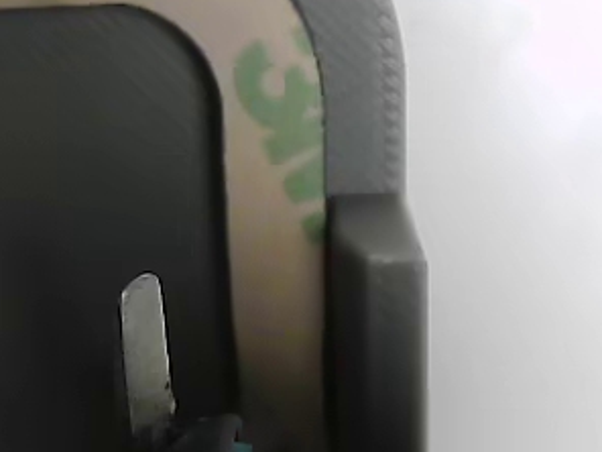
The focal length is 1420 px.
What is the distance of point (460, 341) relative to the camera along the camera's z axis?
0.717 feet

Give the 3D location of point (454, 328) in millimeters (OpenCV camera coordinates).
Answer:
(24, 16, 218)

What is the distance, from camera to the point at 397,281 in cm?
14.1

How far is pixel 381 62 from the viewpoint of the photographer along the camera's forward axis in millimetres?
153

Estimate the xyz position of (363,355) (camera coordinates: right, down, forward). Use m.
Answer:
(0.006, 0.013, 0.144)

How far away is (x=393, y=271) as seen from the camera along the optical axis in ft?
0.462

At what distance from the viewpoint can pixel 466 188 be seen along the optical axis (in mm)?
211

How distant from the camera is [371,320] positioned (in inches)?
5.62

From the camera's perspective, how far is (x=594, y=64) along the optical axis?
0.205m

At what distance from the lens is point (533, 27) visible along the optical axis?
203mm

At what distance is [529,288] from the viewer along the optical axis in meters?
0.216

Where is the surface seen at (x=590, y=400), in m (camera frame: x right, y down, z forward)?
(0.047, 0.028, 0.222)
